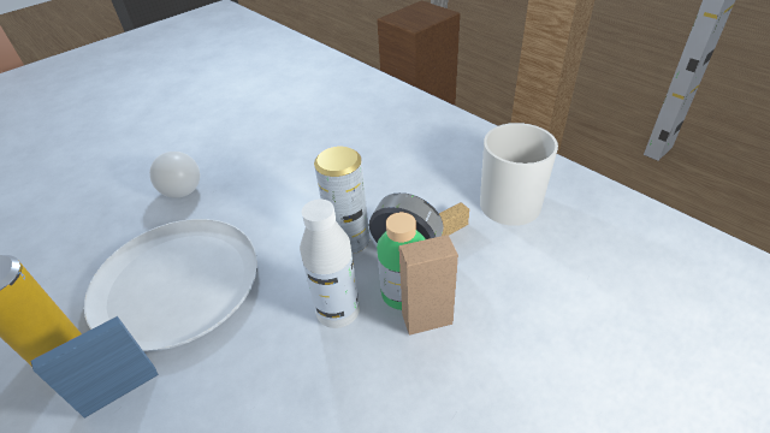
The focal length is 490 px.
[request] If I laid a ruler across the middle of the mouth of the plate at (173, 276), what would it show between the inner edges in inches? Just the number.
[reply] 7.7
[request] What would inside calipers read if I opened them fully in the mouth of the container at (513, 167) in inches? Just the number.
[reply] 3.2
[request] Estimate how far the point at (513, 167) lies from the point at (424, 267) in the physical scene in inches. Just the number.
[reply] 7.6
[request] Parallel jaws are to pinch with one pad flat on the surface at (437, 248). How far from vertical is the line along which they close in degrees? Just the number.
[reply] 0
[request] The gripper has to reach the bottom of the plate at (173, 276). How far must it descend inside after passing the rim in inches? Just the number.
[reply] 0.5
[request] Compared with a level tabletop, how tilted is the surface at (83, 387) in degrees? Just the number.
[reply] 90
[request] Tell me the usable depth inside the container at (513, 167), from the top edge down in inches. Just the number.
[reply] 3.9
